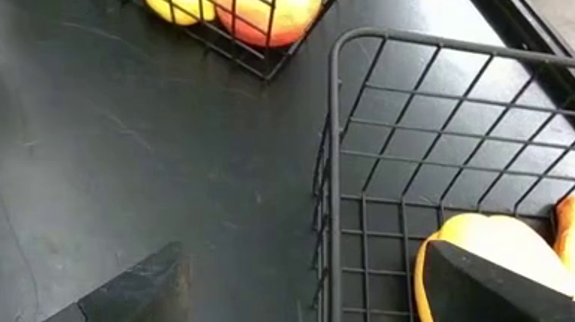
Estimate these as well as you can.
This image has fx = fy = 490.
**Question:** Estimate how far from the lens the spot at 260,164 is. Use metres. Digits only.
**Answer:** 0.335

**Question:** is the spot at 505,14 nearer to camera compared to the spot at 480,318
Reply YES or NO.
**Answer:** NO

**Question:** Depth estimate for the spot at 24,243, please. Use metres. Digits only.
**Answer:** 0.281

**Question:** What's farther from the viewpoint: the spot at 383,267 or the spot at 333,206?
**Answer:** spot at 383,267

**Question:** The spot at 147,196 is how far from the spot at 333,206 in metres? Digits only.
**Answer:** 0.161

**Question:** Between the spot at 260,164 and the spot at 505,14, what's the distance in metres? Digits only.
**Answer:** 0.268

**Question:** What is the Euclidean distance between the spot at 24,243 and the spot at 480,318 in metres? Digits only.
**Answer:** 0.274

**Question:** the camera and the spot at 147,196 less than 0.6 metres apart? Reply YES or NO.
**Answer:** YES

